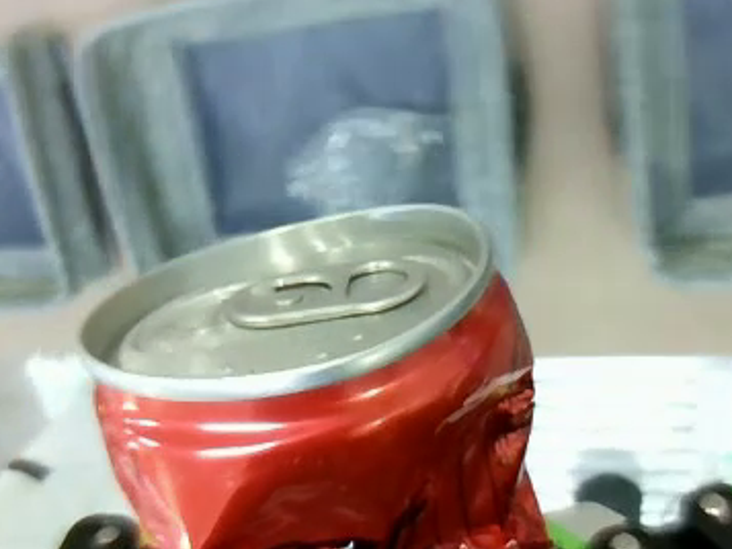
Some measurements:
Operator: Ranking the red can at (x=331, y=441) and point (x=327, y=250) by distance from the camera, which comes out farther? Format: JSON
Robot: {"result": "point (x=327, y=250)"}
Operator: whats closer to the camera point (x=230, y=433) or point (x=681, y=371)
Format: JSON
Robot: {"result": "point (x=230, y=433)"}
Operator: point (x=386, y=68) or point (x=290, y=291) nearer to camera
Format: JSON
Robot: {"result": "point (x=290, y=291)"}
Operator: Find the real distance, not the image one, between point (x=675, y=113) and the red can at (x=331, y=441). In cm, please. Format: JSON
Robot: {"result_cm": 44.1}
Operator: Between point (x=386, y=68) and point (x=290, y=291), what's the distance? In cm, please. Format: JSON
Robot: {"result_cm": 40.6}
